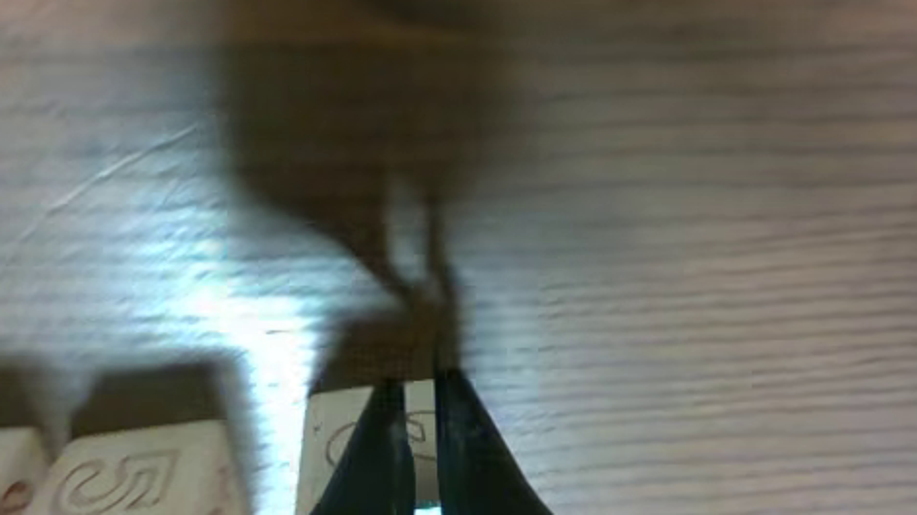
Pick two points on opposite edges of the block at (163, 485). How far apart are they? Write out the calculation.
Physical size ≈ 3.3 cm
Opposite edges: (43, 485), (237, 485)
Size in the image = 237 - 43 = 194 px
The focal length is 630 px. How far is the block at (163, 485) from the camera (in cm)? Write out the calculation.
Distance from the camera = focal length × physical size / size in the image = 630 × 3.3 / 194 = 10.7 cm
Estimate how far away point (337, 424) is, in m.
0.12
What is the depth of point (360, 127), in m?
0.10
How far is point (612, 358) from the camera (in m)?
0.12
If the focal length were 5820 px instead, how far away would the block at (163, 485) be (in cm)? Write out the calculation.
Distance from the camera = focal length × physical size / size in the image = 5820 × 3.3 / 194 = 99.0 cm
